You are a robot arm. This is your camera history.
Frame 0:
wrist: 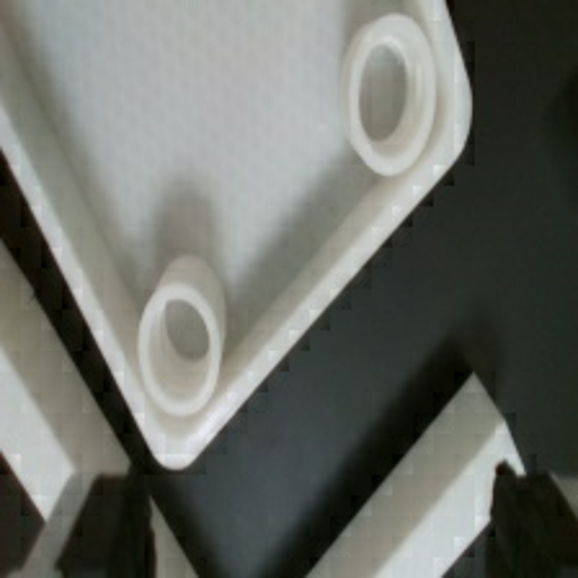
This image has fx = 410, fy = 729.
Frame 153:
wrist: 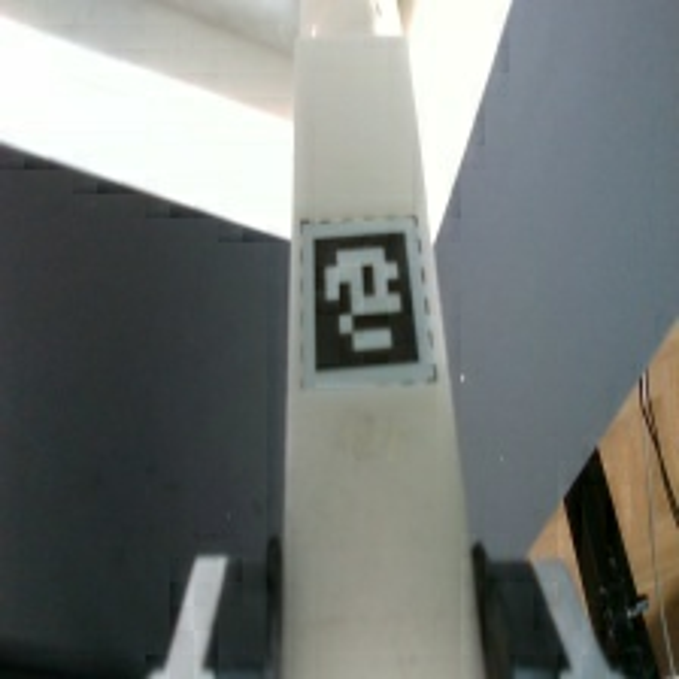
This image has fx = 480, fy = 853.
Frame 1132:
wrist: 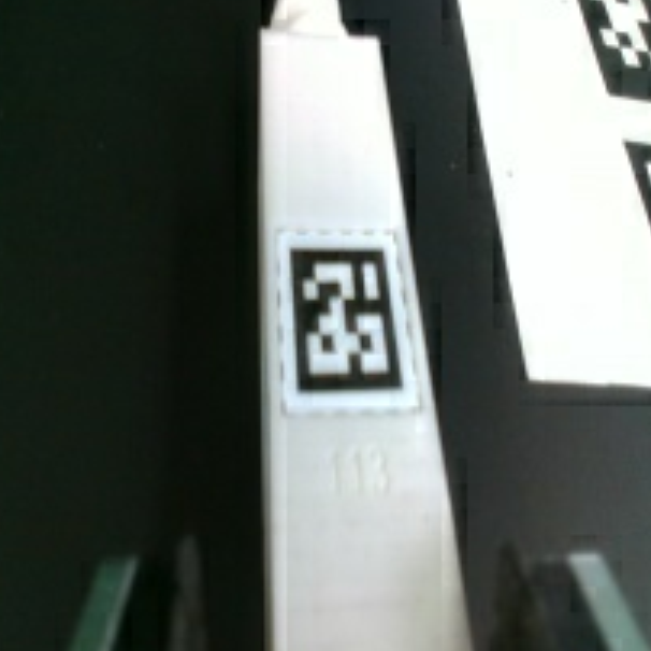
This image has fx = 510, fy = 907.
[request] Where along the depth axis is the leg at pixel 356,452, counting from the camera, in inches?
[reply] Approx. 3.4 inches.
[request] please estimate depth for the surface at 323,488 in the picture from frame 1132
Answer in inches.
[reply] Approx. 3.3 inches.
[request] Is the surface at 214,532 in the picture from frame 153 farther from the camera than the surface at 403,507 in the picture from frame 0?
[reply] Yes.
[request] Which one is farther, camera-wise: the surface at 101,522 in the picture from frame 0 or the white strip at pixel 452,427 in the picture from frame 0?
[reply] The white strip at pixel 452,427 in the picture from frame 0.
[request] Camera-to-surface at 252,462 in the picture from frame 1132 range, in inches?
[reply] Approx. 4.6 inches.
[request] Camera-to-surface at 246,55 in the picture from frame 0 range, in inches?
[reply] Approx. 6.9 inches.
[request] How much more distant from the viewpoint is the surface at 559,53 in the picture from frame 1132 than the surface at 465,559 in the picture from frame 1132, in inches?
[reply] Approx. 2.9 inches.
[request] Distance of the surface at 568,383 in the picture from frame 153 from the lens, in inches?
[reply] Approx. 11.2 inches.
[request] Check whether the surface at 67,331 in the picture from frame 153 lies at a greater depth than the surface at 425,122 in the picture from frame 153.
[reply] Yes.
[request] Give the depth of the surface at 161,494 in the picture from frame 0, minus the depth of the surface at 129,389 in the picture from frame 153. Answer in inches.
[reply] -2.3 inches.
